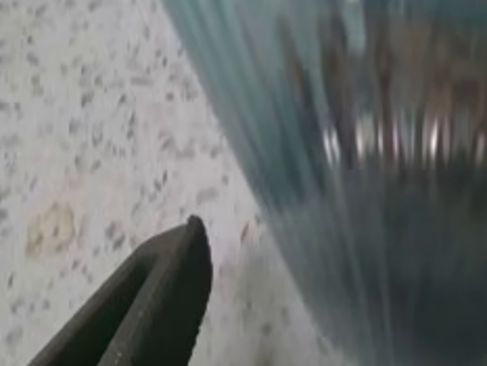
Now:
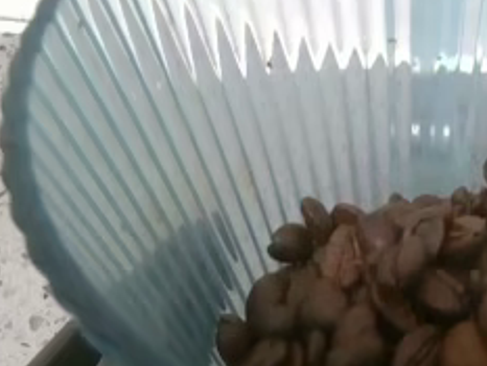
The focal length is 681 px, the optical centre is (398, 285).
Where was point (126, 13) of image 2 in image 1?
out of view
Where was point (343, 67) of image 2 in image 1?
out of view
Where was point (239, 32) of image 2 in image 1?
out of view
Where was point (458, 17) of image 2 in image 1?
out of view
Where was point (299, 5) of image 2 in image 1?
out of view
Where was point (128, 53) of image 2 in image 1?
out of view
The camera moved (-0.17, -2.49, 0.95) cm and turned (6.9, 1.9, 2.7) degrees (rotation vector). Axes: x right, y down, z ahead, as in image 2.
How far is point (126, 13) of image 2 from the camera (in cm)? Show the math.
Match in image 1: out of view, so can't triangulate
Estimated depth ≈ 9.8 cm
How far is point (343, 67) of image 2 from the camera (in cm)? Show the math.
Match in image 1: out of view, so can't triangulate
Estimated depth ≈ 13.7 cm
